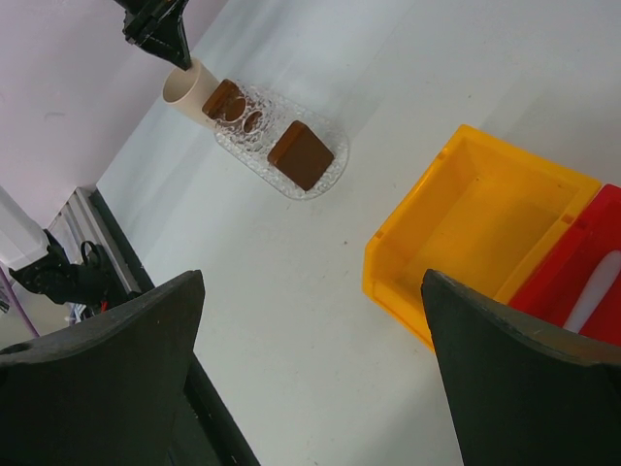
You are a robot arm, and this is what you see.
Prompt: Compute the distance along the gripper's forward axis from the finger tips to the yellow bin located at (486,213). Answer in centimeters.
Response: about 17.3cm

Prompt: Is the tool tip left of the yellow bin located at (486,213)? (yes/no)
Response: yes

